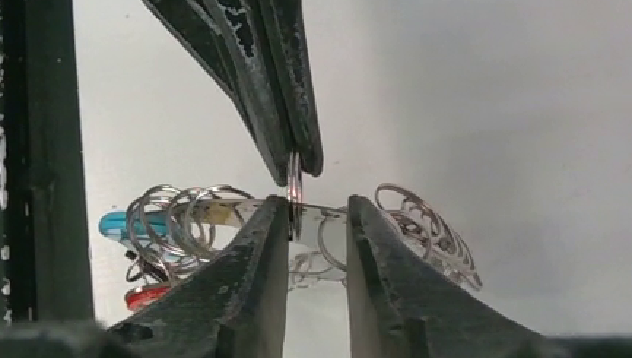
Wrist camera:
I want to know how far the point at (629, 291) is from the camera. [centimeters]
32.5 centimeters
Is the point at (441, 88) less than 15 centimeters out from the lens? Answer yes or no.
No
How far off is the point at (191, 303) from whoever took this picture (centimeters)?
8.6 centimeters
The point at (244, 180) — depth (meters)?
0.339 meters
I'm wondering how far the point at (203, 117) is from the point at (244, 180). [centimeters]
4.3 centimeters
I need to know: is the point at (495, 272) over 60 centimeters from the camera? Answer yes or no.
No
